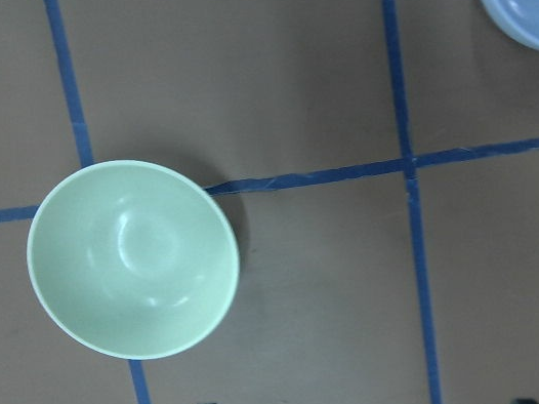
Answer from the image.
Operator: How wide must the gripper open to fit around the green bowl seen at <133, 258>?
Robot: 5.3 inches.
